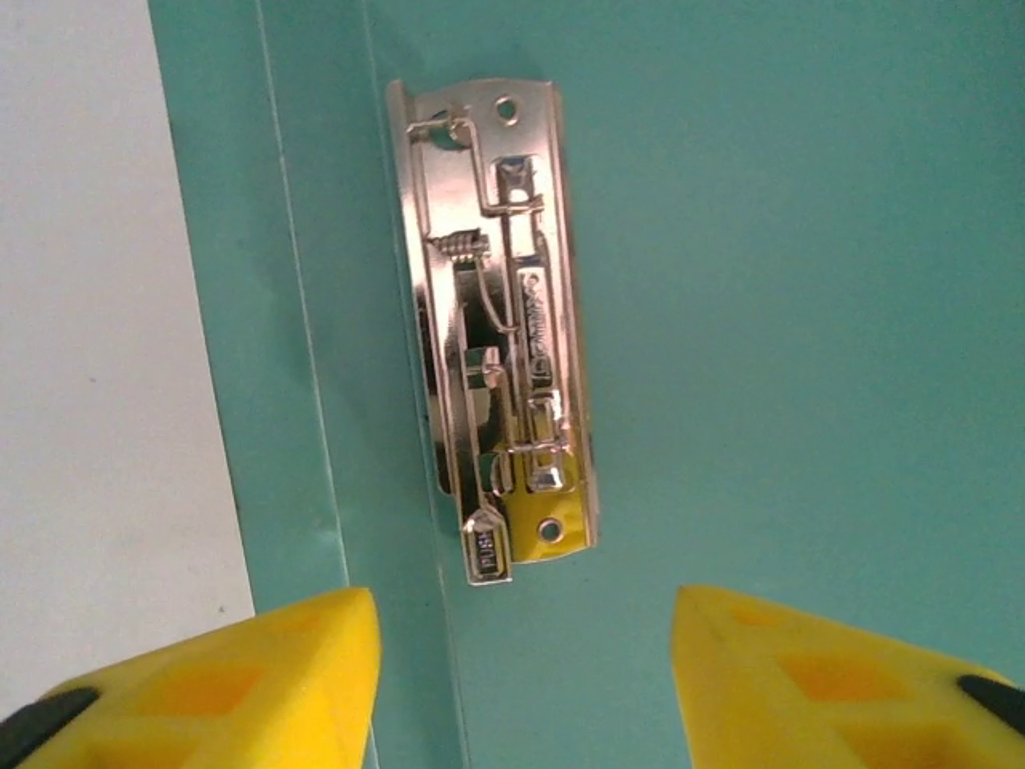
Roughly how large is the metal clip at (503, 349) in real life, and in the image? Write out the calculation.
Physical size ≈ 10.1 cm
Edges: (471, 82), (530, 561)
Size in pixels = √((530 − 471)² + (561 − 82)²) = 483 px
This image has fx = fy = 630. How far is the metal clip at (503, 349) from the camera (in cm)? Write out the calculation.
Depth = focal length × physical size ÷ size in pixels = 630 × 10.1 ÷ 483 = 13.2 cm
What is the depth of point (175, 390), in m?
0.127
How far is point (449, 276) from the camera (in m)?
0.126
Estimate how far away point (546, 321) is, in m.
0.132
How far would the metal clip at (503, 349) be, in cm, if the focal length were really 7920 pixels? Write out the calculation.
Depth = focal length × physical size ÷ size in pixels = 7920 × 10.1 ÷ 483 = 165.6 cm
